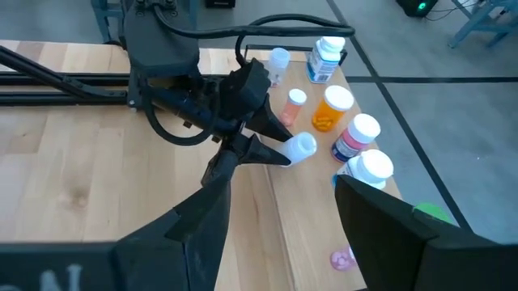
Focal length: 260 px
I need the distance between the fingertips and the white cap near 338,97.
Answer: approx. 30.5 cm
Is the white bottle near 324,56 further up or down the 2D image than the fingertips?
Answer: up
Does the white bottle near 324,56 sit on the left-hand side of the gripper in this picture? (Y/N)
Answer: N
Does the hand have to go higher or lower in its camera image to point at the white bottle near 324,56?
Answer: up
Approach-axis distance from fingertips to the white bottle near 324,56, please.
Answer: approx. 36.6 cm
